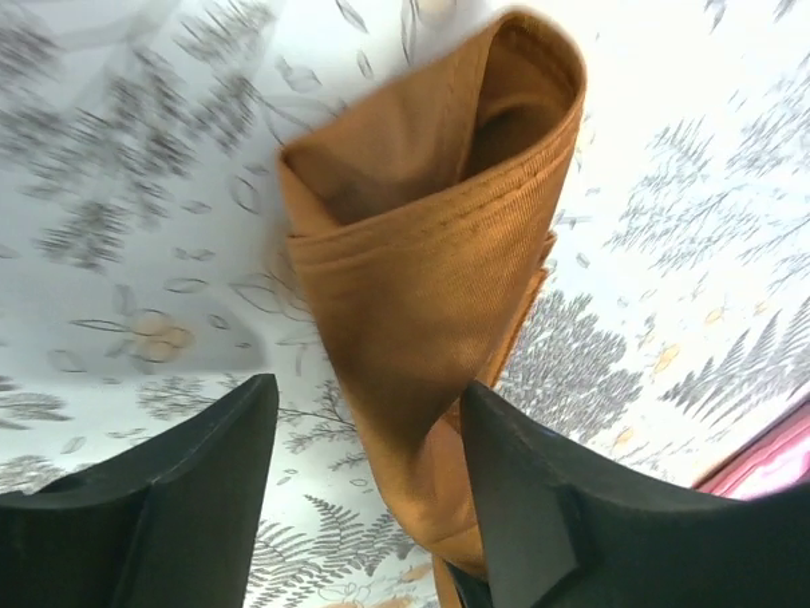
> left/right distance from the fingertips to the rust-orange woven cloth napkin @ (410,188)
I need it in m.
right: 0.010 metres
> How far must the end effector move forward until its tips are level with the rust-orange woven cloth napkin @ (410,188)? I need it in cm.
approx. 2.2 centimetres
